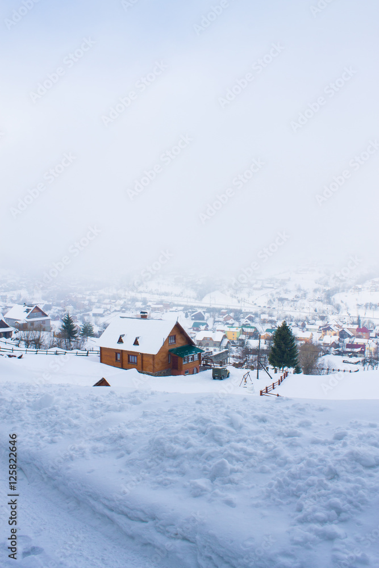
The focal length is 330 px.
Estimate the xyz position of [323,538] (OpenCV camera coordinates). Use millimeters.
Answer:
(1531, 2903, 3723)

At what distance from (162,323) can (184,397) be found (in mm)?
18498

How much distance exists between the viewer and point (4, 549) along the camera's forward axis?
4.09 meters

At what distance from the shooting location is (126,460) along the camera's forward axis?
5566 mm

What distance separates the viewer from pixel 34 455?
5.96 meters

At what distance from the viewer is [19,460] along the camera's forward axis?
6012mm

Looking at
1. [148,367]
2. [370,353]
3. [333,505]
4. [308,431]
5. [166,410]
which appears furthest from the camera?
[370,353]

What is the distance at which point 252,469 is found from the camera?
5.04 meters

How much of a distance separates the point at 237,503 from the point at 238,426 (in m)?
1.82

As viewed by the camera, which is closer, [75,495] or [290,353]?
[75,495]

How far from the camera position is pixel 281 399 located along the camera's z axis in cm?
862

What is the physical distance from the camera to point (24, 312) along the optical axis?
62312 mm

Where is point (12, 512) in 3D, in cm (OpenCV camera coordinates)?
(-261, 336, 479)

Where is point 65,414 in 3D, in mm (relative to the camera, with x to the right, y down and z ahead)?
(-2874, 3026, 7566)

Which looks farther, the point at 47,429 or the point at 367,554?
the point at 47,429

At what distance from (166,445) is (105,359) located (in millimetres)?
23867

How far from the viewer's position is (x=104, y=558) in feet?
13.1

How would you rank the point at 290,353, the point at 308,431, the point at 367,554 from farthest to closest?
the point at 290,353 > the point at 308,431 > the point at 367,554

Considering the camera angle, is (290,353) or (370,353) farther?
(370,353)

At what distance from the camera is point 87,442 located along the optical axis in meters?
6.24

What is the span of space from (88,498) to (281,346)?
30.5 metres

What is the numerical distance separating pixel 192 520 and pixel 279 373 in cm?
2843

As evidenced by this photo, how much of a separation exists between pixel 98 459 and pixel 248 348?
56.3 m
